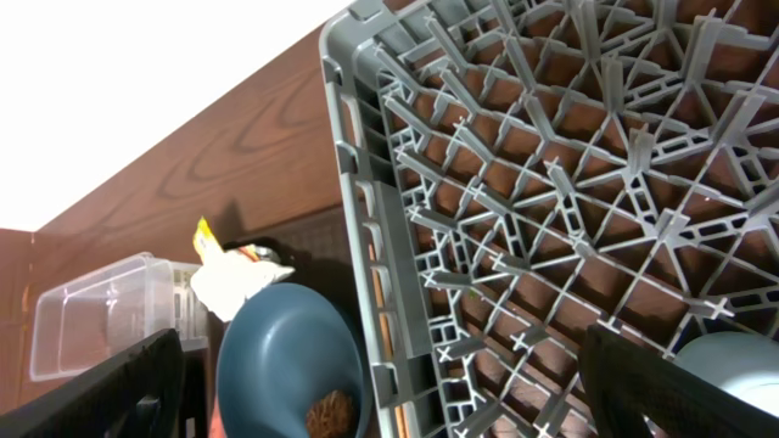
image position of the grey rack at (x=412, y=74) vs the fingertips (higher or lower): Higher.
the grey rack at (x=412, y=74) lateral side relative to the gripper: Right.
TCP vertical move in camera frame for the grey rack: Up.
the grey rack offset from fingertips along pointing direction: 35.4 cm.
